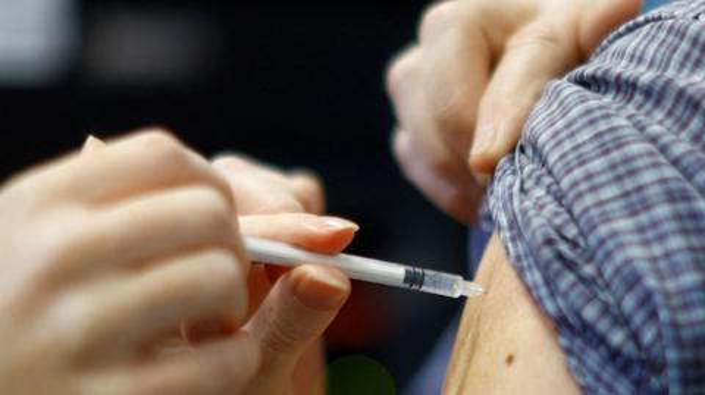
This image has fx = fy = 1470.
Of the spot at (558, 256) and the spot at (12, 282), is the latter farther from the camera?
=> no
what is distance of the spot at (514, 78) to the camera
=> 19.2 inches
How far into the scene is the syringe at (364, 269), counting from the camera?
=> 15.5 inches
Camera distance of the spot at (624, 213)?
=> 14.6 inches
